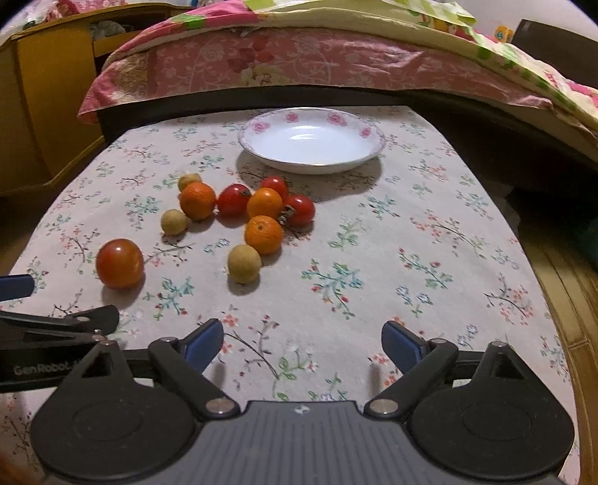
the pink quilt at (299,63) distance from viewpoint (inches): 15.4
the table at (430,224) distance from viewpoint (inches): 10.3
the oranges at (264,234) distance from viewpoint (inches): 8.6
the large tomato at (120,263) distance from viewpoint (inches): 7.1
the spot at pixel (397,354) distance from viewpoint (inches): 4.4
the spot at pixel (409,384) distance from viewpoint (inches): 2.6
